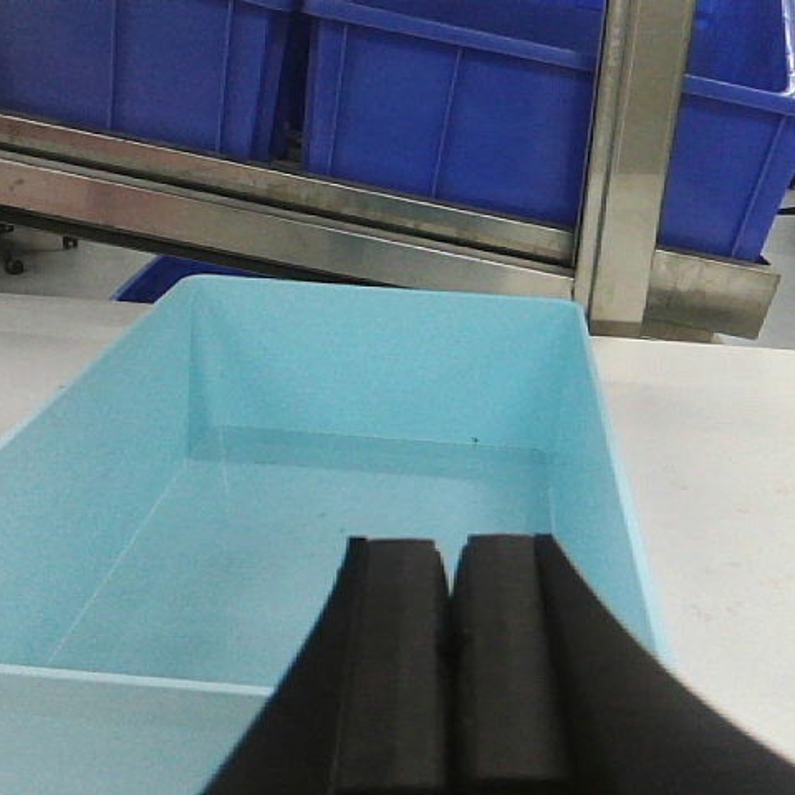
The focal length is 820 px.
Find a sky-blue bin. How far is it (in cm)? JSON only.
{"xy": [452, 100], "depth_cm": 70.1}
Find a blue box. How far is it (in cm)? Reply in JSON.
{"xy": [184, 73], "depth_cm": 71.3}
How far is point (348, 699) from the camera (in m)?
0.078
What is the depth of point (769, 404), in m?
0.605
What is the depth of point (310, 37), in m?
0.737
